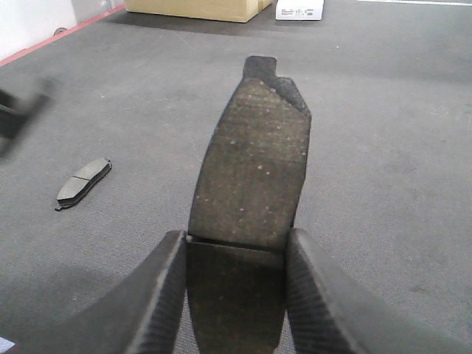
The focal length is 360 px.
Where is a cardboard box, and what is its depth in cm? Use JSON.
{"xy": [223, 10], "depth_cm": 113.7}
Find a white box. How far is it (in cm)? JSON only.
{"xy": [304, 12], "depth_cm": 111.7}
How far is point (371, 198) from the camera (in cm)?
49.7
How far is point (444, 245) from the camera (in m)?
0.431
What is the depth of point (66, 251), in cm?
45.4
